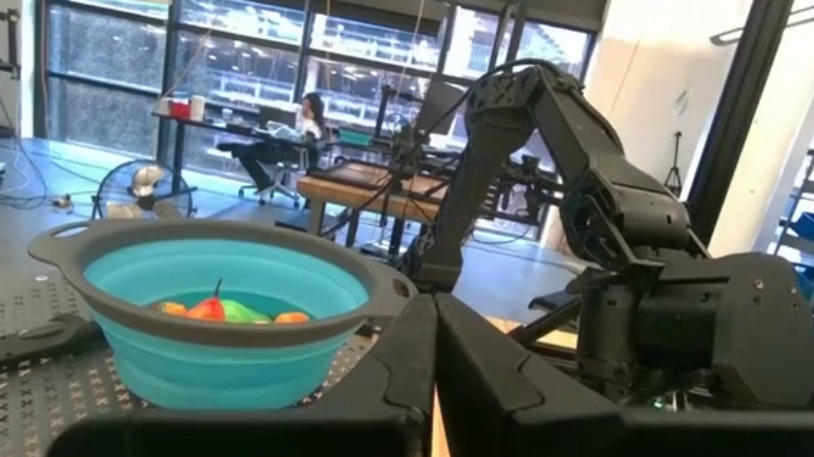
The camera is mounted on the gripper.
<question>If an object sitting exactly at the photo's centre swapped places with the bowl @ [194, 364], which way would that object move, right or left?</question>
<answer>left</answer>
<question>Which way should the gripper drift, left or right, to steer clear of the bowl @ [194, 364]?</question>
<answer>right</answer>
